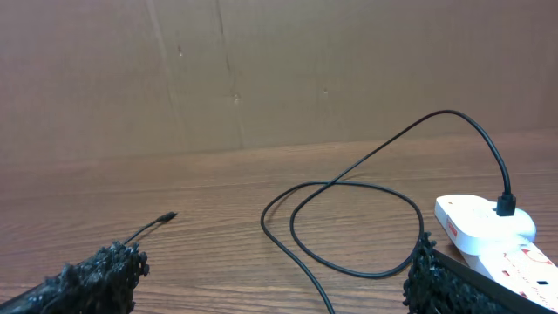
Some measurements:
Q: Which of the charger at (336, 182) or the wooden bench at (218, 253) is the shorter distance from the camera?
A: The wooden bench
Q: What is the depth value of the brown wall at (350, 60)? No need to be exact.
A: 56 centimeters
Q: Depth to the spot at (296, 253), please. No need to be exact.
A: 35 centimeters
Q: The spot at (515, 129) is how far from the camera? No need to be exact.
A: 57 centimeters
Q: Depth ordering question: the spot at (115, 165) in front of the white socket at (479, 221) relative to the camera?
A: No
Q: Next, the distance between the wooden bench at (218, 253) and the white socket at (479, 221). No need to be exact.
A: 30 centimeters
